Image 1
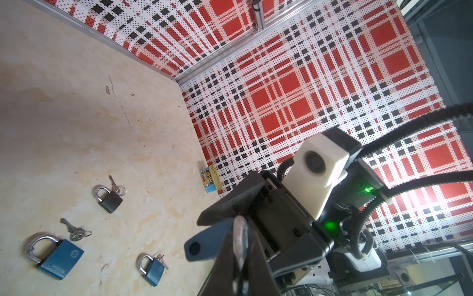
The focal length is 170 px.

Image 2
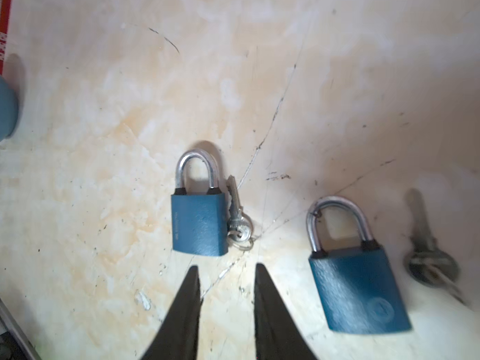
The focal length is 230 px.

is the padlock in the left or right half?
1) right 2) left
1
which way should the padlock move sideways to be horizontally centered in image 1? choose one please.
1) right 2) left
1
